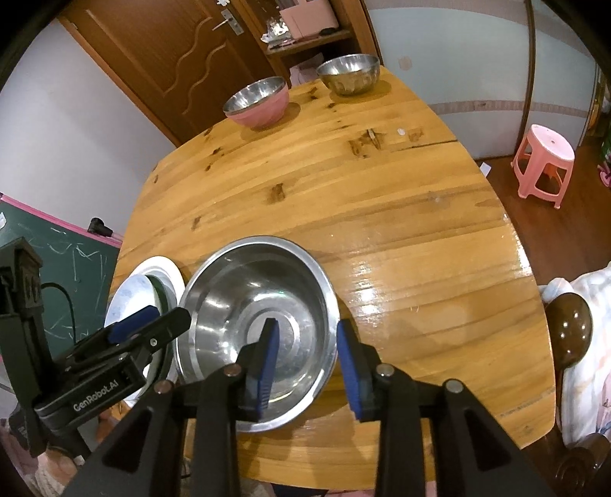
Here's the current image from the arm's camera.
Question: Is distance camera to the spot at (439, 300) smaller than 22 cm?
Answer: yes

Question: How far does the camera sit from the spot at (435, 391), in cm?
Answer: 6.7 cm from the camera.

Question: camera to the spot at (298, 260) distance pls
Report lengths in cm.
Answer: 16.8 cm or so.

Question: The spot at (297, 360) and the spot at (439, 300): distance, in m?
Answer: Approximately 0.125 m.

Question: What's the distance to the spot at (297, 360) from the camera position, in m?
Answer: That's 0.177 m.

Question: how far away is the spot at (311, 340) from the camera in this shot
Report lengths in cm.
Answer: Estimated at 18.1 cm.

